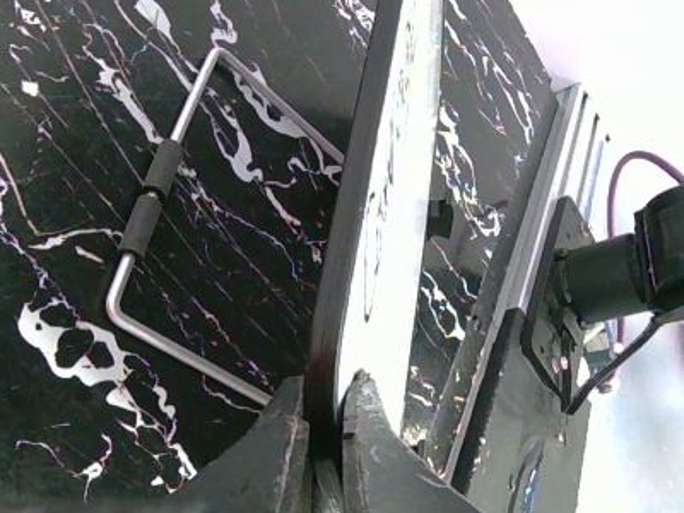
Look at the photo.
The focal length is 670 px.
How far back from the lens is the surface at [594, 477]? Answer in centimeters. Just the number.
50.5

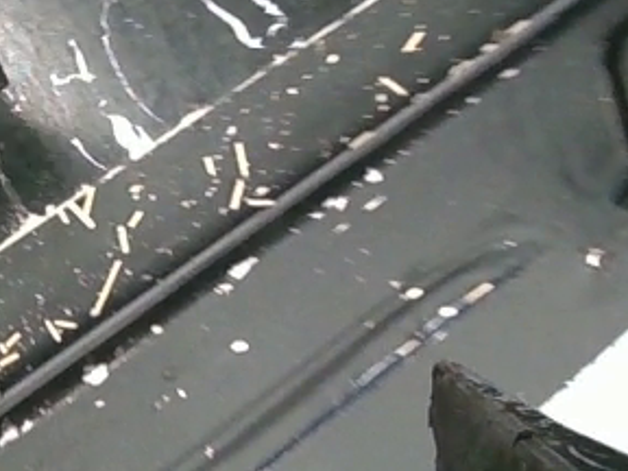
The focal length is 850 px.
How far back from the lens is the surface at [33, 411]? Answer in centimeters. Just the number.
22.2

